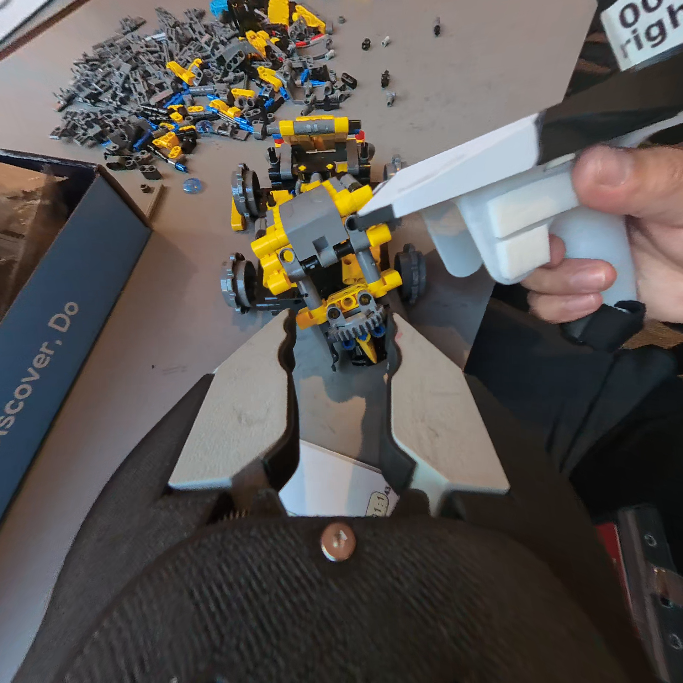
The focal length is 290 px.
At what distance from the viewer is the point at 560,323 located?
165 millimetres

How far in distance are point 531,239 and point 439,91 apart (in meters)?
0.27

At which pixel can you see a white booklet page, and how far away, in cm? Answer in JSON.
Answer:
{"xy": [332, 480], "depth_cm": 16.6}

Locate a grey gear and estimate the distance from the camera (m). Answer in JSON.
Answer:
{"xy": [353, 327], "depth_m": 0.137}

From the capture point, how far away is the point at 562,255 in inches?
5.52

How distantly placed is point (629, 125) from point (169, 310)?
253 mm

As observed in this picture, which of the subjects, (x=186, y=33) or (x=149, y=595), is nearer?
(x=149, y=595)

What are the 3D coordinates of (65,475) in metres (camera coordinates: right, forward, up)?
(-0.164, 0.170, -0.079)

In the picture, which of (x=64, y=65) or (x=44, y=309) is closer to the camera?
(x=44, y=309)

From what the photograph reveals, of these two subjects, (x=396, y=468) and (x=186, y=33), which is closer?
(x=396, y=468)

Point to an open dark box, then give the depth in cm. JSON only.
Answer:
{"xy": [74, 258], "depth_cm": 17.5}

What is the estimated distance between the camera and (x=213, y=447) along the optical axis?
0.229 ft

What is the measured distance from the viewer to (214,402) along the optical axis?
0.08m

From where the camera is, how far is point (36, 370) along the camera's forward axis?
165 millimetres

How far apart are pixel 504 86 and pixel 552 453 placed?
357 millimetres

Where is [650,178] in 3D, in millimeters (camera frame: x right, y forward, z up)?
(109, 101, 57)

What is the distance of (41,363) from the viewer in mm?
167

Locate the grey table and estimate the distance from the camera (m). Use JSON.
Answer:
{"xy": [155, 369], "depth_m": 0.192}

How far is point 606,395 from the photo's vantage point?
10.24 inches

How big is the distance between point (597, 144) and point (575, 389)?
237 millimetres

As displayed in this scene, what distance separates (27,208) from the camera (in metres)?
0.17
